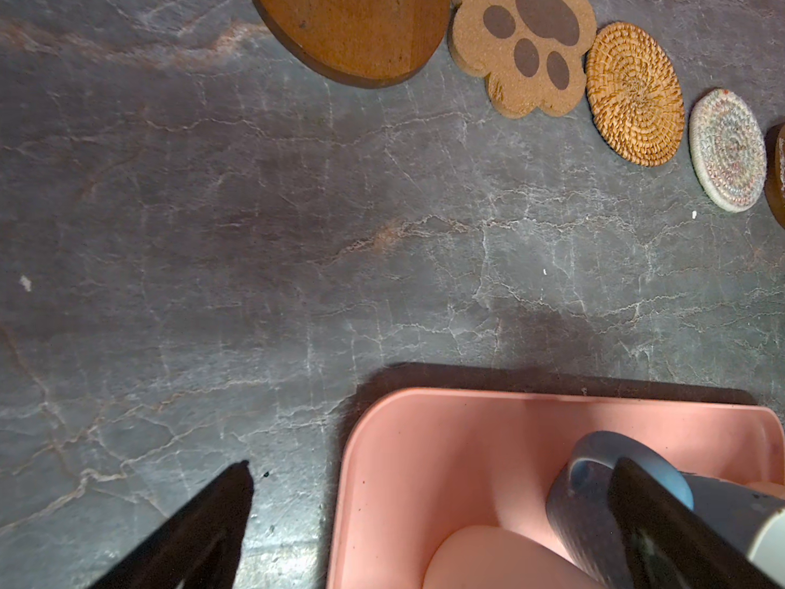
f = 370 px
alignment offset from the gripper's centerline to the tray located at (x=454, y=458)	0.014 metres right, then 0.085 metres down
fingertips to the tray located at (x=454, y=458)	0.113 metres
